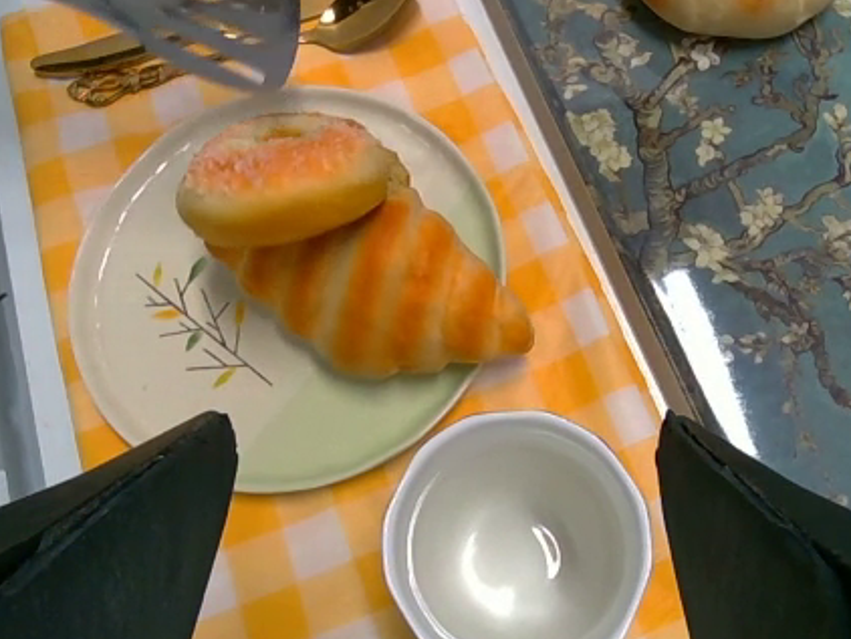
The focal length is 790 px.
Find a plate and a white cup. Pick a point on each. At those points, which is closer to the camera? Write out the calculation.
Plate: pixel (166, 335), depth: about 37.9 cm
White cup: pixel (519, 547), depth: about 27.3 cm
Compare the depths: 27.3 < 37.9
Answer: white cup
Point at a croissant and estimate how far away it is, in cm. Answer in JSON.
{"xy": [388, 285], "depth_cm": 32.0}
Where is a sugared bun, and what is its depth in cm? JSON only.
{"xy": [287, 174], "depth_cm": 29.2}
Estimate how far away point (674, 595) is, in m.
0.326
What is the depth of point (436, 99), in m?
0.417
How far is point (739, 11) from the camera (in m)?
0.393
